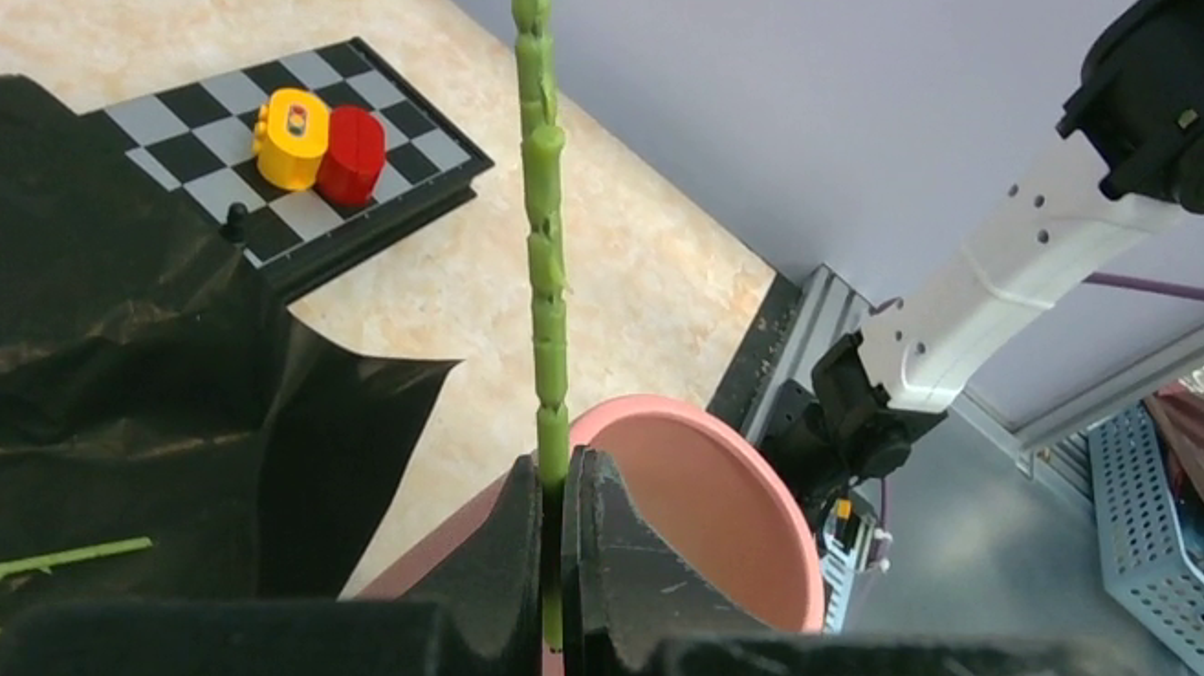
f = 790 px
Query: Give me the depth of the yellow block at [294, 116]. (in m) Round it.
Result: Around 0.51 meters
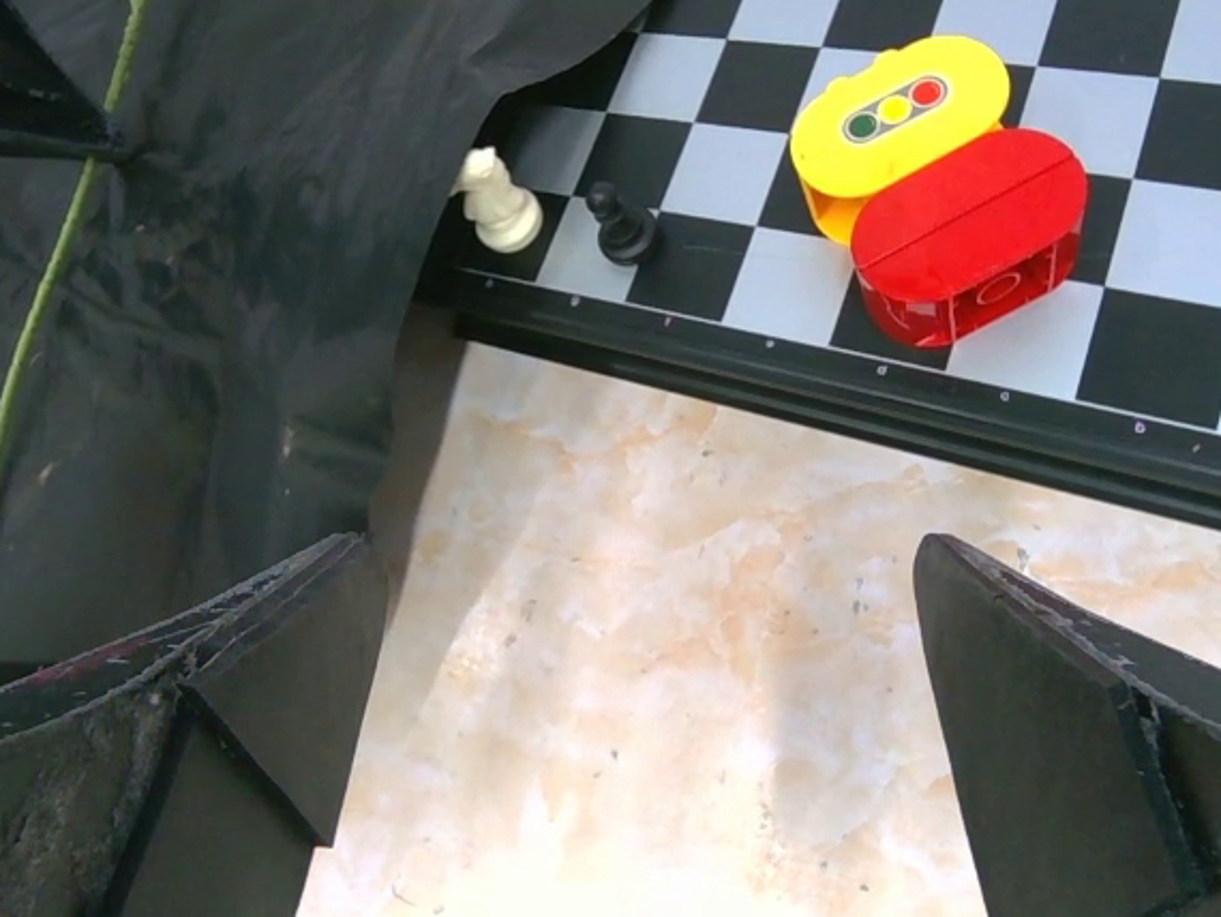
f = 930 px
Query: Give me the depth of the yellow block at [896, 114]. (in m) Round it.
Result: Around 0.26 meters
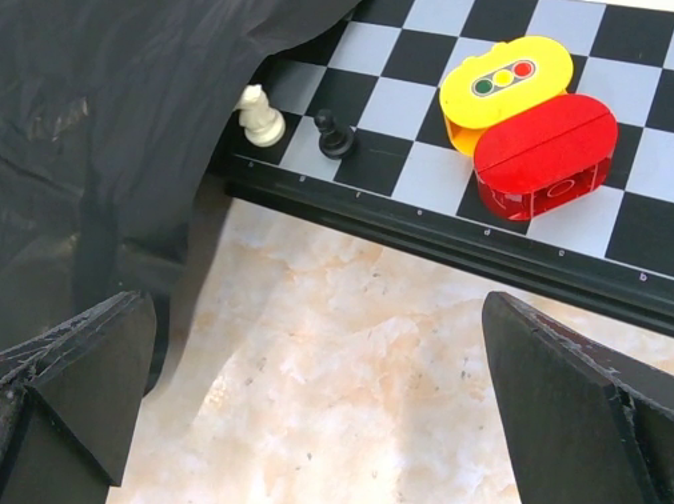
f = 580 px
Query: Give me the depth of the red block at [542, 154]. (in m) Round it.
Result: Around 0.26 meters
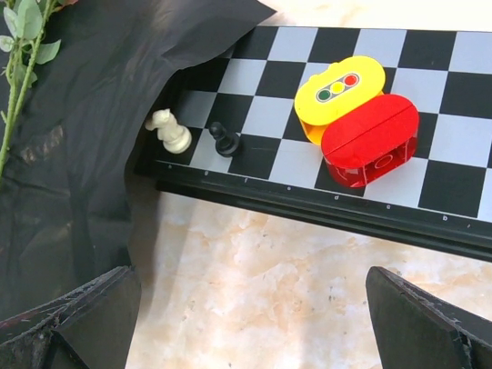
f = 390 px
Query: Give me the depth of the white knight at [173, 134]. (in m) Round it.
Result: Around 0.31 meters
